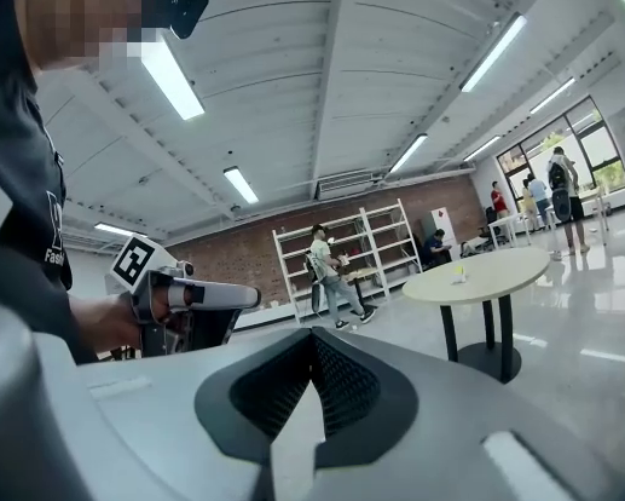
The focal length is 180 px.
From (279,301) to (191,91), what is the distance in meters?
4.180

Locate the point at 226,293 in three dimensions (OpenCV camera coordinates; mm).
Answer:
(-91, 46, 182)

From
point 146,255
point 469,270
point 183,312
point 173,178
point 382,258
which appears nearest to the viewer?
point 146,255

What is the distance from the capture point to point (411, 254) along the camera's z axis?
4.328m

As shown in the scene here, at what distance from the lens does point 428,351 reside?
1.453 metres

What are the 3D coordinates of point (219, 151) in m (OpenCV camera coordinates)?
(-1.315, -1.375, 2.210)

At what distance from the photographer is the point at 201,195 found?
9.262ft

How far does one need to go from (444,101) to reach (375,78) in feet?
4.341

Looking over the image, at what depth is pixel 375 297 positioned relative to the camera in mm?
4018

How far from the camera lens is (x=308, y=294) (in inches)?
166.47

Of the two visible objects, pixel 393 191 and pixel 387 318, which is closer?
pixel 387 318

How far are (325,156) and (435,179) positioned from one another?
416.4 cm

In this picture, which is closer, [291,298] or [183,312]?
[183,312]

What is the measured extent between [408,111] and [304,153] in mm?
1840

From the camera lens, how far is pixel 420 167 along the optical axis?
467.7 centimetres

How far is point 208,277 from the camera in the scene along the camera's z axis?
168.91 inches

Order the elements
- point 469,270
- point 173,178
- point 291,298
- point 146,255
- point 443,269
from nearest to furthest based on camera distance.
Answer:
point 146,255 → point 469,270 → point 443,269 → point 173,178 → point 291,298

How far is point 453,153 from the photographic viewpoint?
3.816 meters

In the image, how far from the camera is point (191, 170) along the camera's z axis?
234.5 cm

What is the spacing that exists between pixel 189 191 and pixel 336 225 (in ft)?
10.759

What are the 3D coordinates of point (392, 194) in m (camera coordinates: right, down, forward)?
(2.263, -1.582, 4.792)

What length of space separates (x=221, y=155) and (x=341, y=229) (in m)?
3.179

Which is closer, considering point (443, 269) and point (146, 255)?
point (146, 255)
